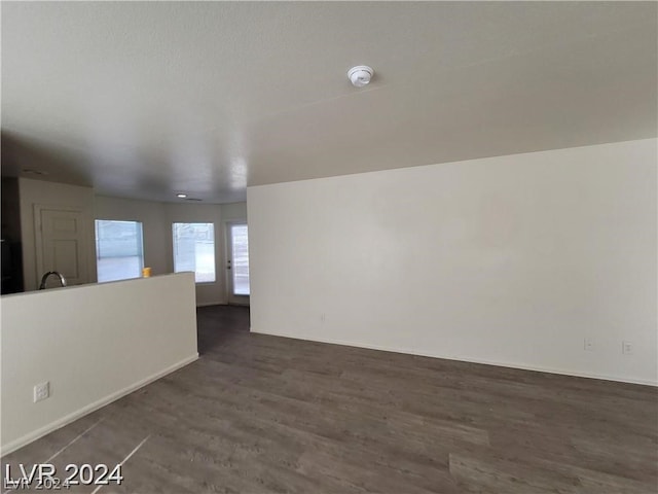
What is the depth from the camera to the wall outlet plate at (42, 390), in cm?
214.3
